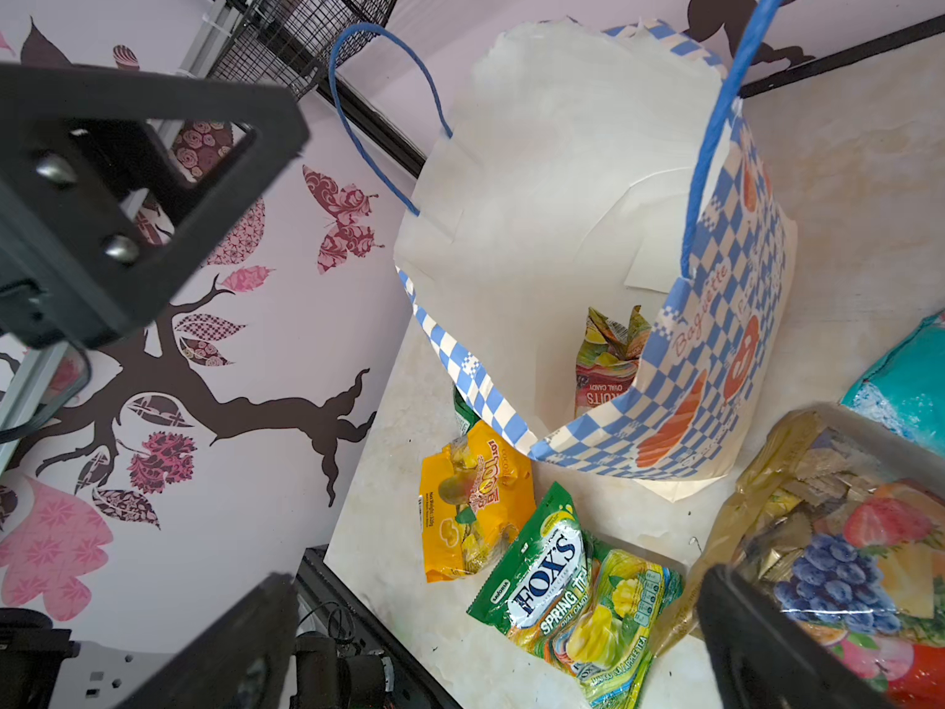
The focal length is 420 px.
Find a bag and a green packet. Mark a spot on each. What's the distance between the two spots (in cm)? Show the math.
Bag: pixel (544, 228), depth ≈ 46.1 cm
Green packet: pixel (573, 597), depth ≈ 38.5 cm
Difference in the image plane ≈ 34.1 cm
Depth difference = 46.1 - 38.5 = 7.6 cm
Total distance = √(difference in the image plane² + depth difference²) = √(34.1² + 7.6²) = 34.9 cm
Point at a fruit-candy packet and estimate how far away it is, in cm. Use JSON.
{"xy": [474, 483], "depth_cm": 47.4}
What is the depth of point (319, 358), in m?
0.754
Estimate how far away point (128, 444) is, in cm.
57.8
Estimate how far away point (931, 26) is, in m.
0.402
